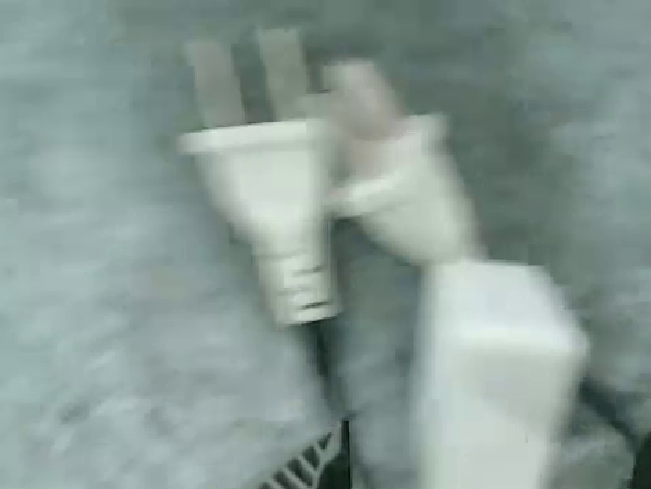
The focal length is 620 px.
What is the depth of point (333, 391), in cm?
14.0
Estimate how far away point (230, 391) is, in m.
0.139
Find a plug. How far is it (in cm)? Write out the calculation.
Location: (265, 169)
Opposite edges: (206, 181), (329, 175)
Apparent size = √((329 − 206)² + (181 − 175)²) = 123 px
Physical size ≈ 2.4 cm
Depth = focal length × physical size ÷ apparent size = 620 × 2.4 ÷ 123 = 12.1 cm
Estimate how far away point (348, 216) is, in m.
0.125
